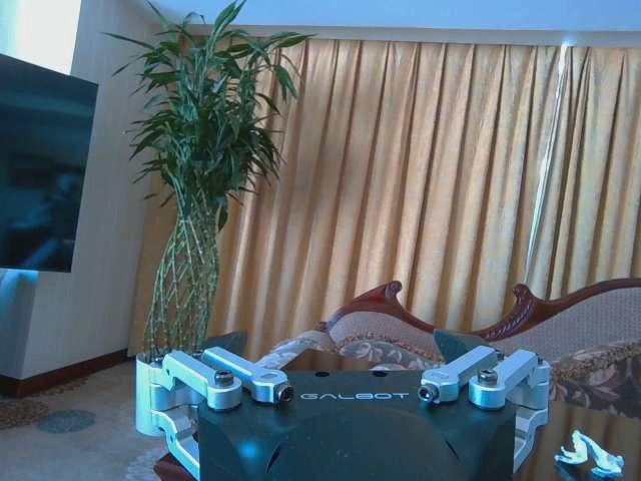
Input: What's the distance from my viewpoint to point x=127, y=284? [metres] Format: JSON
Output: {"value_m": 2.66}
Input: distance point x=302, y=108 and point x=127, y=284
[metres] Format: JSON
Output: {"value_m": 1.66}
Input: So how far away from us is point x=302, y=108 in this picture? [metres] Format: JSON
Output: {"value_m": 2.54}
Input: Can you tell if point x=388, y=208 is more than 1 metre away from the camera? Format: JSON
Output: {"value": true}
Input: From where this photo was taken, how far away is point x=271, y=155? [metres] Format: JSON
Output: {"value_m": 2.11}
Input: How far from point x=503, y=346 is point x=323, y=277? [metres] Format: JSON
Output: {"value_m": 1.15}
Input: Range to point x=564, y=58? [metres] Format: JSON
Output: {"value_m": 2.22}
